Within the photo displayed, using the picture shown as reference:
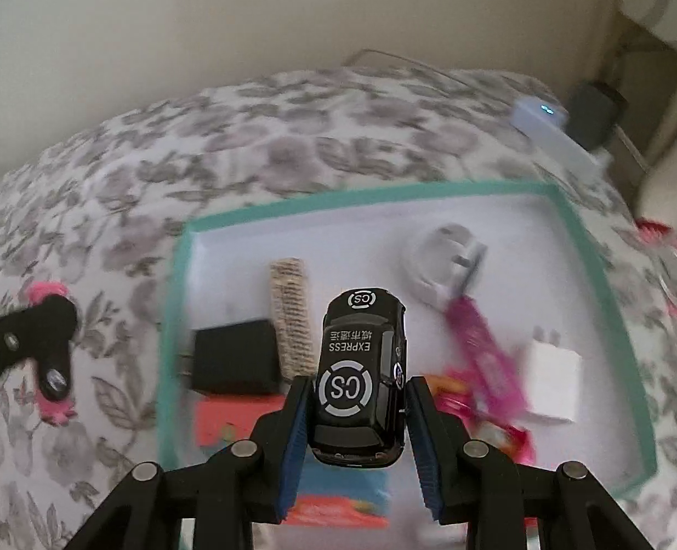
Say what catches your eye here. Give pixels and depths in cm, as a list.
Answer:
- teal-rimmed white tray [607, 305]: 17.7 cm
- glossy black toy car [359, 376]: 10.3 cm

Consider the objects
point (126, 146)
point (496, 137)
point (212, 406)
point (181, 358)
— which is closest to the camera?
point (212, 406)

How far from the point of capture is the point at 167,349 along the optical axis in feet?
0.614

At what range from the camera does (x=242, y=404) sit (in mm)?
170

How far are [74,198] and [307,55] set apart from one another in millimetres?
372

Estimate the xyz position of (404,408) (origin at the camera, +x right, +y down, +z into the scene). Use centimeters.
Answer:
(2.2, 4.5, 10.5)

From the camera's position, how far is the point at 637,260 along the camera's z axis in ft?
0.706

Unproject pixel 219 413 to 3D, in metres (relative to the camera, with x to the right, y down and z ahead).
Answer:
(-0.067, 0.076, 0.169)

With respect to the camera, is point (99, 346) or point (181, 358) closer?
point (181, 358)

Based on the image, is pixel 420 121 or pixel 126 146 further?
pixel 126 146

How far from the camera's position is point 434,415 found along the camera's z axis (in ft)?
0.292

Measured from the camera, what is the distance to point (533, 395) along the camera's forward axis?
0.149 m

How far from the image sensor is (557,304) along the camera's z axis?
20.2 centimetres

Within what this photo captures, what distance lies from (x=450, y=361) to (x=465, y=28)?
0.450 m

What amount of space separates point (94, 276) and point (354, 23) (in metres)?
0.439

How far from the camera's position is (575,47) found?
1.108 ft

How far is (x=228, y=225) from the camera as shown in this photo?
242 mm

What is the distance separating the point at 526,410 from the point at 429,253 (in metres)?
0.114
